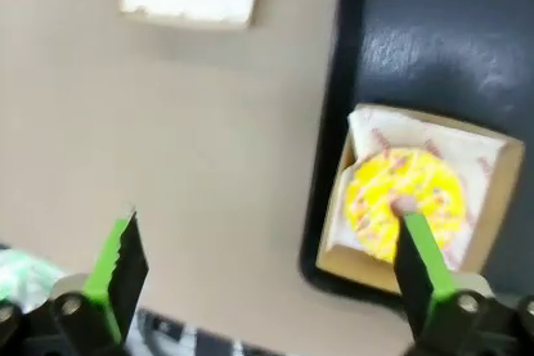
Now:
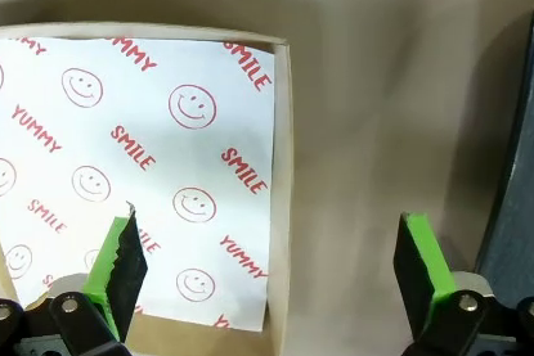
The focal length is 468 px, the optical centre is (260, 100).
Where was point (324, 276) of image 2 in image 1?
[282, 2]
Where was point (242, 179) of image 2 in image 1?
out of view
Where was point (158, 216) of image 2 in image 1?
out of view
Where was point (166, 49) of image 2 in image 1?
out of view
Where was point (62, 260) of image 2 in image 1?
out of view
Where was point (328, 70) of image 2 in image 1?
out of view
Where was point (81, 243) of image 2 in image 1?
out of view
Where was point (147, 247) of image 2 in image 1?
out of view
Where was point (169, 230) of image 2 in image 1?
out of view
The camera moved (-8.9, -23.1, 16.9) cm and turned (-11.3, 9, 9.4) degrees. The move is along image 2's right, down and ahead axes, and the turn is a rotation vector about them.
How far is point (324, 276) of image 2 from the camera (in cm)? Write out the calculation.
Same point in image 1: (282, 2)
Lens distortion: too large to triangulate
Depth ≈ 19.3 cm
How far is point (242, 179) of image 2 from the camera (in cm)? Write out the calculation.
Same point in image 1: out of view, so can't triangulate
Depth ≈ 17.3 cm
